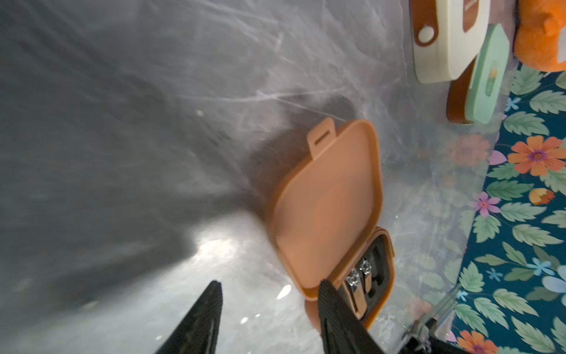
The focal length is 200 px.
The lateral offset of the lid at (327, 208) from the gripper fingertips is 4.1 centimeters to the right.
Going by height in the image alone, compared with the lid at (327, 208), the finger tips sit lower.
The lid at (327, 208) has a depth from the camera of 15.1 centimeters.
